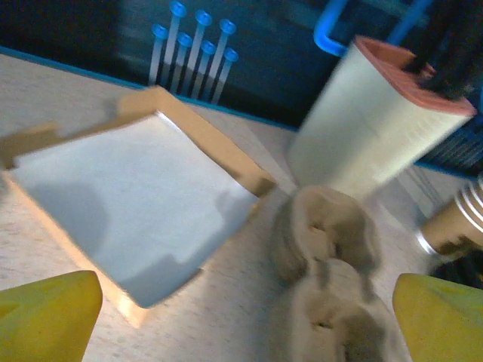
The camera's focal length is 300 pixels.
<question>Camera distance of the cardboard tray @ x=138, y=105 in centimeters?</question>
<answer>38.7</answer>
<question>Test item: indicate whether the cardboard tray @ x=138, y=105 is located left or right of the gripper.</question>
<answer>left</answer>
